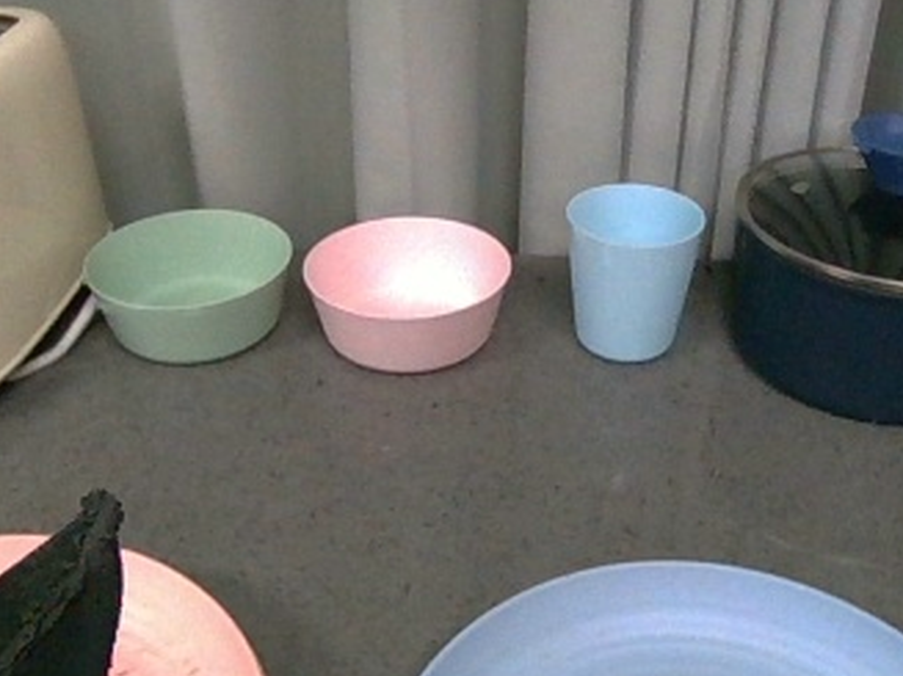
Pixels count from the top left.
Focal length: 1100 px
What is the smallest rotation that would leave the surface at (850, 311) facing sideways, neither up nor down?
4 degrees

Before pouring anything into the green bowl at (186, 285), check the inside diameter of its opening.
11.4 cm

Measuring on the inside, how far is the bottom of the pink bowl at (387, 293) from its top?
3.9 cm

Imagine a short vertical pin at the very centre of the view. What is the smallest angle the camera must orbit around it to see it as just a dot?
57 degrees

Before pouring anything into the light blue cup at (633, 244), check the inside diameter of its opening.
7.3 cm

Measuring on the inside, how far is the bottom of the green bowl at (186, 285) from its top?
3.7 cm

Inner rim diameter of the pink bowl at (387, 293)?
11.5 cm

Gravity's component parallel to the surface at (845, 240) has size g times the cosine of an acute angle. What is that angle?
88 degrees

